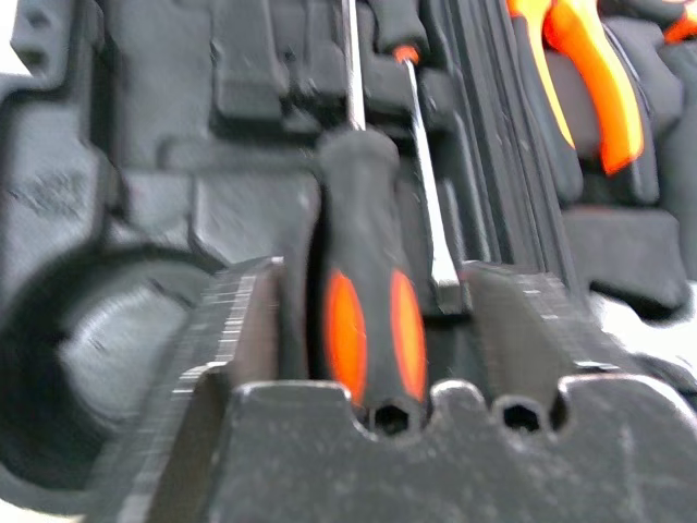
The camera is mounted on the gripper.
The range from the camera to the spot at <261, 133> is 5.4 inches.
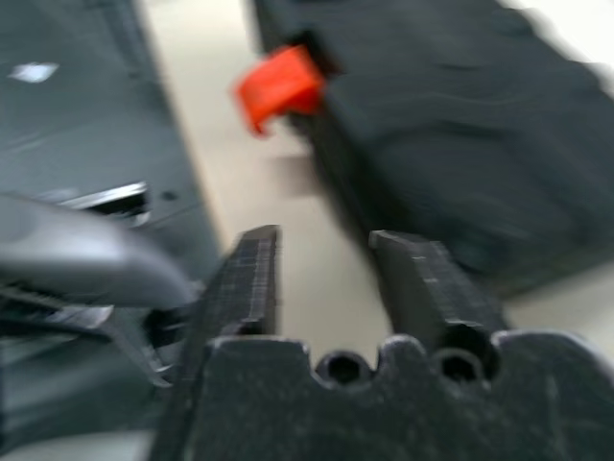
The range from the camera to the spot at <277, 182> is 7.7 inches.
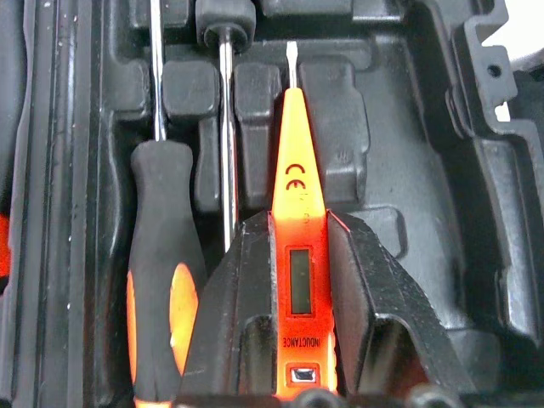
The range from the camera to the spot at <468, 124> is 4.4 inches.
